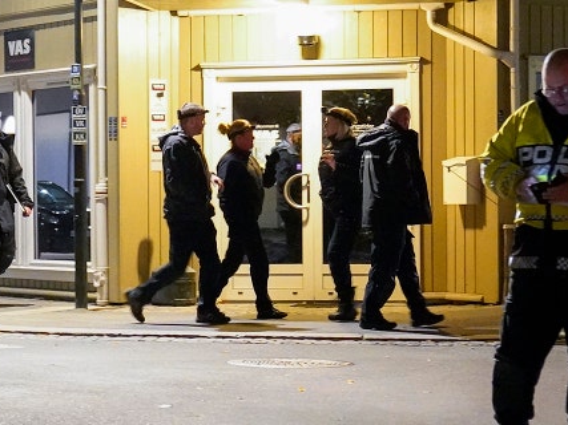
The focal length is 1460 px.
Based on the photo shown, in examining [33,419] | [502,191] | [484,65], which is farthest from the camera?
[484,65]

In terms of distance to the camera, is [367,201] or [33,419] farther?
[367,201]

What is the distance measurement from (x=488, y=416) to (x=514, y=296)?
65.2 inches

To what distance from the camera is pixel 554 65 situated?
623cm

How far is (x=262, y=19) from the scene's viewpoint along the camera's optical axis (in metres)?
14.6

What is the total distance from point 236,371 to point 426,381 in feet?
4.16

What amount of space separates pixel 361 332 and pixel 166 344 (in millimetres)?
1594

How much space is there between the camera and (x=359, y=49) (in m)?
14.5

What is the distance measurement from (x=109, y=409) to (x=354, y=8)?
283 inches

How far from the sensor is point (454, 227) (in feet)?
46.7

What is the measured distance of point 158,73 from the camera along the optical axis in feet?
47.6

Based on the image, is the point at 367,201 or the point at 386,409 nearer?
the point at 386,409

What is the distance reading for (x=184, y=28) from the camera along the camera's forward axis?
14.7 m

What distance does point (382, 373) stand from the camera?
9.44 m

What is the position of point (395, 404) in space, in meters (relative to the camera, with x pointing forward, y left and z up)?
(8.16, -0.62, -1.07)

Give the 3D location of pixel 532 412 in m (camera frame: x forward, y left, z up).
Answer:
(6.33, -1.08, -0.87)

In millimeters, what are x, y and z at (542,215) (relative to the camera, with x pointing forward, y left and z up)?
(6263, -1110, -14)

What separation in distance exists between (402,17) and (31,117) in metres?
4.31

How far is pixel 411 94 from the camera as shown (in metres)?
14.3

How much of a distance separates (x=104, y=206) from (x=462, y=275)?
359 cm

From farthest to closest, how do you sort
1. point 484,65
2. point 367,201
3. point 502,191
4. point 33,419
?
1. point 484,65
2. point 367,201
3. point 33,419
4. point 502,191

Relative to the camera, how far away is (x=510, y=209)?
542 inches
